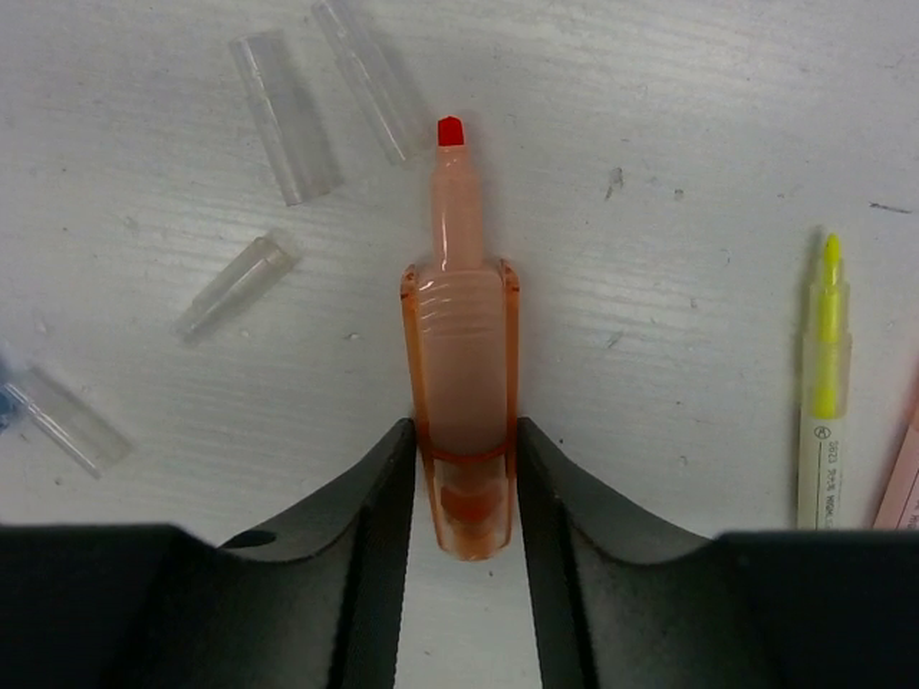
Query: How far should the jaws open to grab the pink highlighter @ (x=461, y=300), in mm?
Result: 26
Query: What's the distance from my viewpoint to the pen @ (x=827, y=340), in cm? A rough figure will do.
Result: 13
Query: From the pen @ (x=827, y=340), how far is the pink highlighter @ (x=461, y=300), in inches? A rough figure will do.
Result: 3
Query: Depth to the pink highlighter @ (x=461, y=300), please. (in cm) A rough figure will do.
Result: 13
